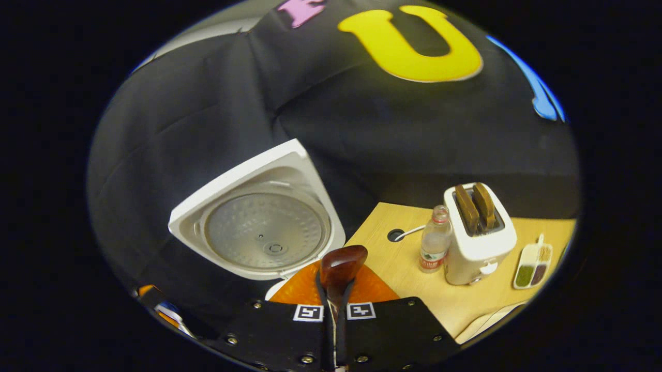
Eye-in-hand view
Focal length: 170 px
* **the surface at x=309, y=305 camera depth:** 2.6 inches
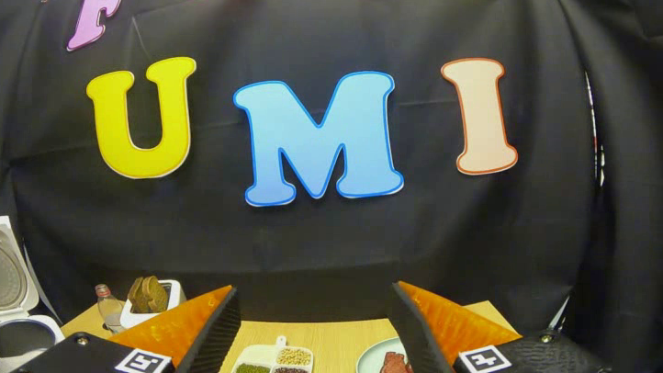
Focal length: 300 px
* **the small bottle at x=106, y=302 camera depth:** 17.2 inches
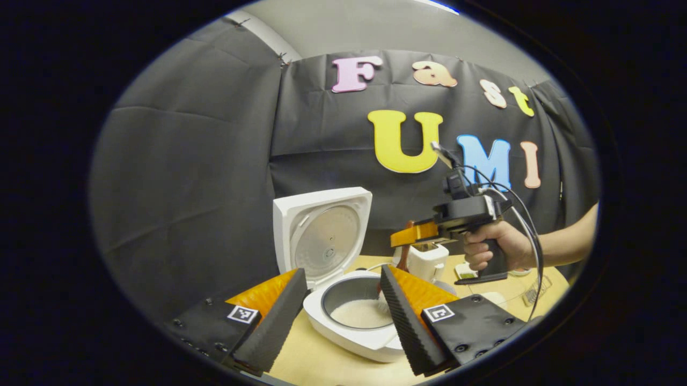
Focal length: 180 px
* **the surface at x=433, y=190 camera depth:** 28.9 inches
